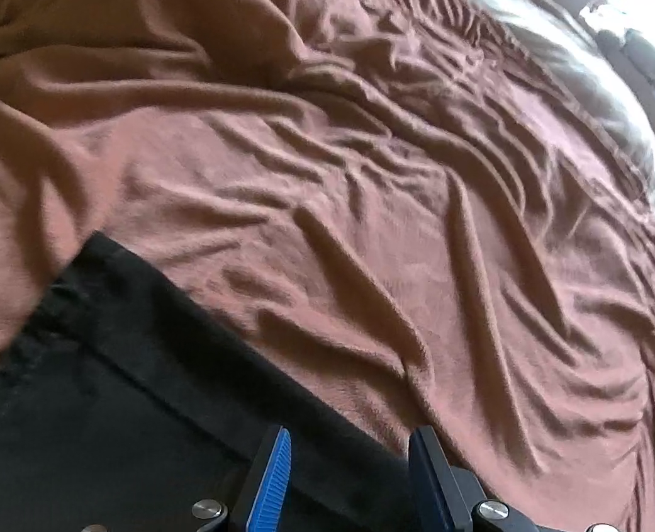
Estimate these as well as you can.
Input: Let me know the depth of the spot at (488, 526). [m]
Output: 0.061
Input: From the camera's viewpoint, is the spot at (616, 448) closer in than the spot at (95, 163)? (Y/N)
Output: N
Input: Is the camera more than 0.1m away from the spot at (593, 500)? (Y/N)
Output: Y
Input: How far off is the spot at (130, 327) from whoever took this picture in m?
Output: 0.150
